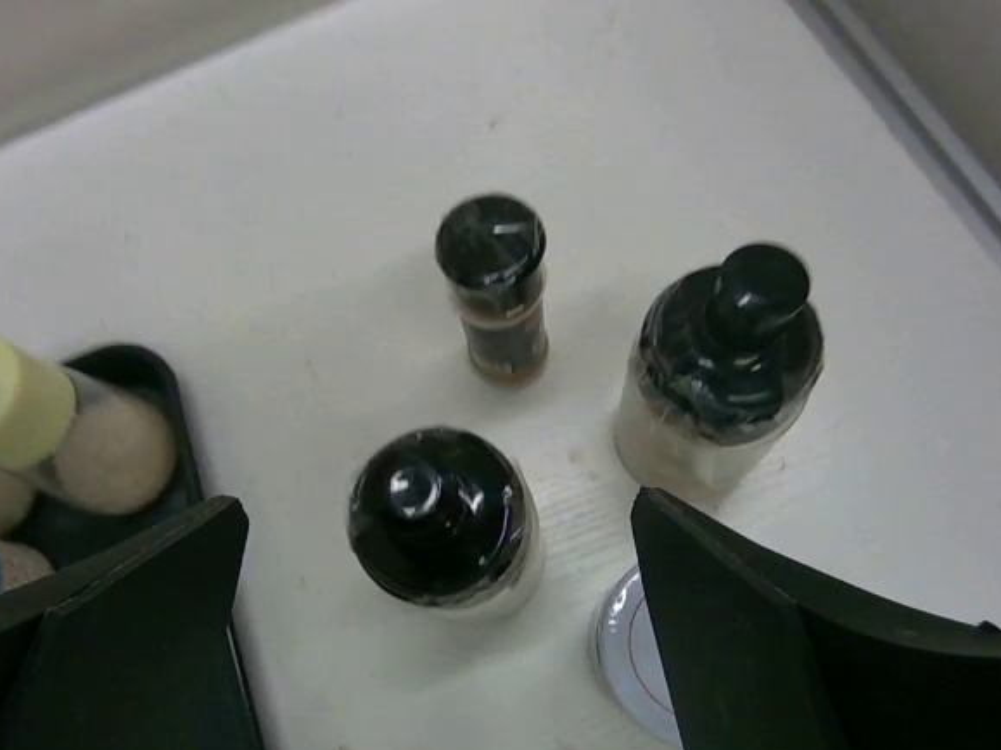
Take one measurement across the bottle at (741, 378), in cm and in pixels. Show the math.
Physical span ≈ 5.7 cm
Edges: (640, 334), (803, 405)
Span in pixels = sqrt((803 - 640)^2 + (405 - 334)^2) = 178 px
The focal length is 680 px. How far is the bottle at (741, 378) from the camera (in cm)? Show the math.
Depth = focal length * physical span / span in pixels = 680 * 5.7 / 178 = 21.8 cm
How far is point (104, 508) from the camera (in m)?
0.334
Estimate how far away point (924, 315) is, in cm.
32.4
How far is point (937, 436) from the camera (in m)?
0.306
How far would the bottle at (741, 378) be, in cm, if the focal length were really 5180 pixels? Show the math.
Depth = focal length * physical span / span in pixels = 5180 * 5.7 / 178 = 165.9 cm
